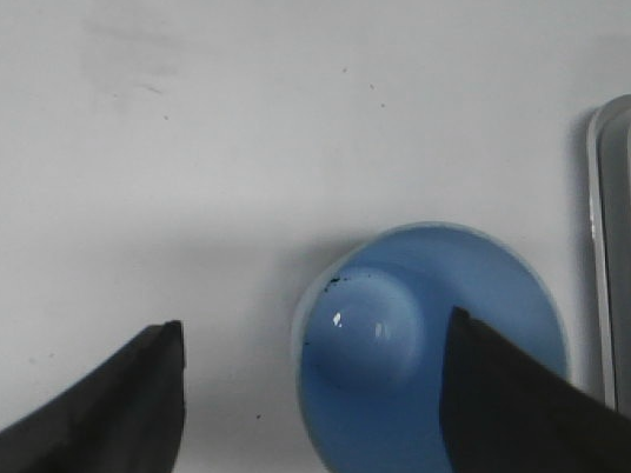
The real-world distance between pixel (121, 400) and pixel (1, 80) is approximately 17.7cm.
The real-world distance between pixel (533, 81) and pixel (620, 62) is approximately 4.4cm.
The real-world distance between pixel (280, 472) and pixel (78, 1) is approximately 19.7cm.
